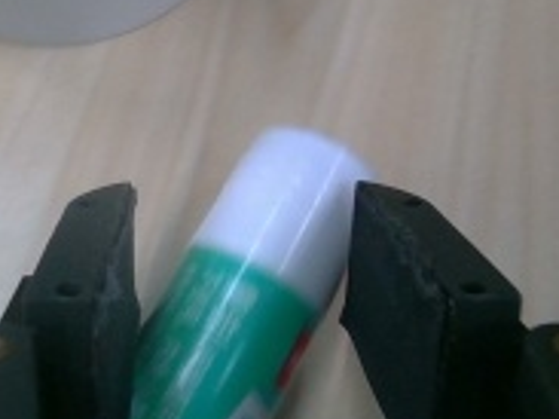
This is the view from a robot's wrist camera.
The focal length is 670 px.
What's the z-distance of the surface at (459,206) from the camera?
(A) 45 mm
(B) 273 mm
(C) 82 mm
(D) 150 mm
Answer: (D)
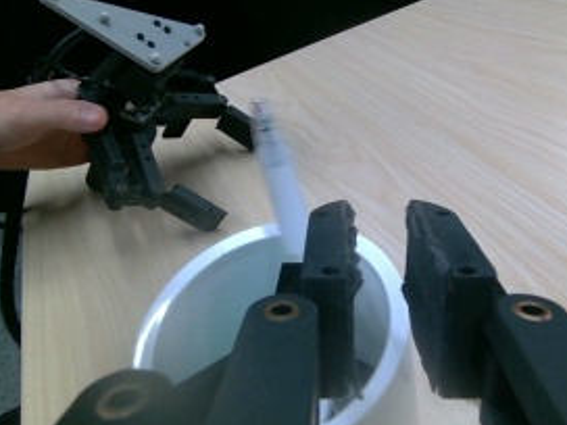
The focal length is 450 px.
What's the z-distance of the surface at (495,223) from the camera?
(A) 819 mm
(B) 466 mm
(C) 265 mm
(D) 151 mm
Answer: (C)
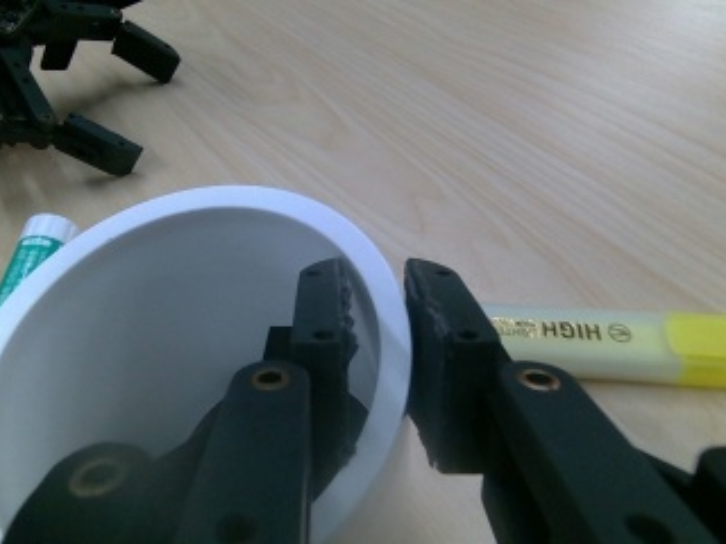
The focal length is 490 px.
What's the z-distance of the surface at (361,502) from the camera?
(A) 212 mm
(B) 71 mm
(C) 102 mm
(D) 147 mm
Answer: (B)
